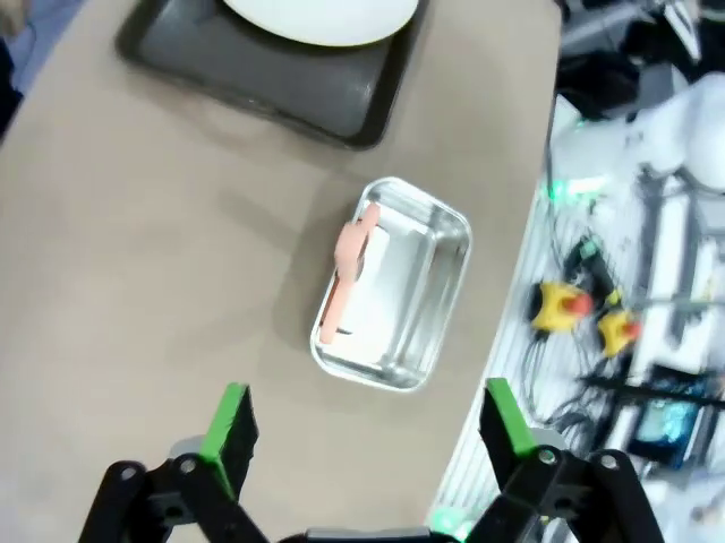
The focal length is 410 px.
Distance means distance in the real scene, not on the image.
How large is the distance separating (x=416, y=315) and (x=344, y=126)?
213mm

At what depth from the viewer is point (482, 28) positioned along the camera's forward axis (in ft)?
1.588

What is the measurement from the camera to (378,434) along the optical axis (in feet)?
1.414

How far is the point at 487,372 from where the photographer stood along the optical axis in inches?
26.49

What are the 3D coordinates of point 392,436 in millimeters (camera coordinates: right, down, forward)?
(35, 178, 438)

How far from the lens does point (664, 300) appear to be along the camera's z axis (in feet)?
2.564

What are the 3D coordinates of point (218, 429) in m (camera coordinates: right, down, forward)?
(-0.043, 0.046, 0.113)

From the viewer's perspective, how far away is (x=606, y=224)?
2.627 feet

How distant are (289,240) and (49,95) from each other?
11.53 inches

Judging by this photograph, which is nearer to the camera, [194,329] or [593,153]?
[194,329]

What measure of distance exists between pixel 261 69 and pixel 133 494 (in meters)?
0.392

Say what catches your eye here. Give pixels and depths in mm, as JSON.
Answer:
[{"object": "steel pan", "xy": [436, 284], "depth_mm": 428}, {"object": "tray", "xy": [273, 79], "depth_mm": 373}]

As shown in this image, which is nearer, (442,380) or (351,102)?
(351,102)

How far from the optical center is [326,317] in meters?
0.352

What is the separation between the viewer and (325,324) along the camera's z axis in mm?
351

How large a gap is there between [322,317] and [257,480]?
0.190 meters

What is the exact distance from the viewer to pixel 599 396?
2.615 feet

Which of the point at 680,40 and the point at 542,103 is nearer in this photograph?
the point at 542,103
